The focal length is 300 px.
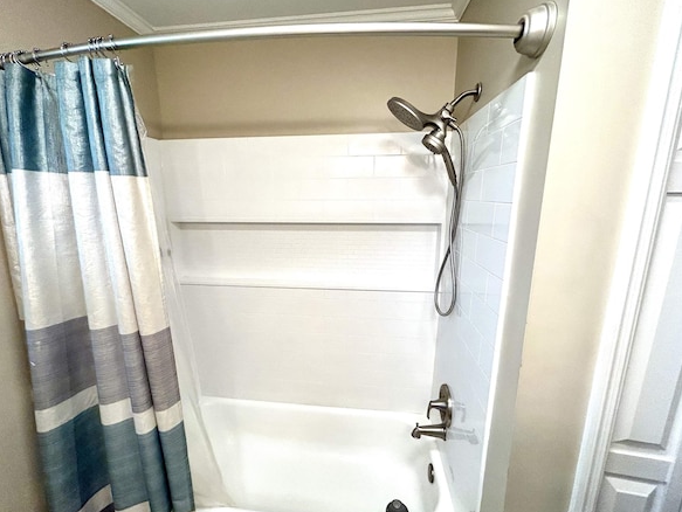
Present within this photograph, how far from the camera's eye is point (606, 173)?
60 centimetres

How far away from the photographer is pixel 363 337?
5.16ft

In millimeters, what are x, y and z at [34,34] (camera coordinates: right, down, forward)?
(-1002, -723, 937)

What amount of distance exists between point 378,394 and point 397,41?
1.74 metres

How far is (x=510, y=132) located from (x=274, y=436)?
1846 millimetres

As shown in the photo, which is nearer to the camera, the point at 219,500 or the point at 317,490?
the point at 219,500

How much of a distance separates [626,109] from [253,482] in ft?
6.62

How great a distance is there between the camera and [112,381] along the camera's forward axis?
2.78 ft

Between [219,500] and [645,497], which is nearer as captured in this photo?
[645,497]

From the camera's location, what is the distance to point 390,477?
61.4 inches

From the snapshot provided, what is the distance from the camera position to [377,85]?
4.56 ft

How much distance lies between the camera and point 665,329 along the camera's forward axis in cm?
64

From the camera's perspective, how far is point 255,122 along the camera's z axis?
1461mm

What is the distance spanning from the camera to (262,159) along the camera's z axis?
1433 mm

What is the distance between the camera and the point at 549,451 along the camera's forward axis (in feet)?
2.37

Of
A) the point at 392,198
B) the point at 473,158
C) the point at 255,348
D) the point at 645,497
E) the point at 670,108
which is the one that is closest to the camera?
the point at 670,108

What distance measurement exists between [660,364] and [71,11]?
2.04 m

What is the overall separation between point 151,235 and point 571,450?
1.20 metres

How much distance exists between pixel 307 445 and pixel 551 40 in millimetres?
1960

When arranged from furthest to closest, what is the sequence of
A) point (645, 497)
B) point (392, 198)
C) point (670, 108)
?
1. point (392, 198)
2. point (645, 497)
3. point (670, 108)

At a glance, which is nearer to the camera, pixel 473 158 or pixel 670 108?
pixel 670 108

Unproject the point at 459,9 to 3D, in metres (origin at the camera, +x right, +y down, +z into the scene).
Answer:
(0.48, -1.01, 1.24)

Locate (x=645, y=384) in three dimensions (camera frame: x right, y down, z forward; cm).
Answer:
(65, 27, 66)
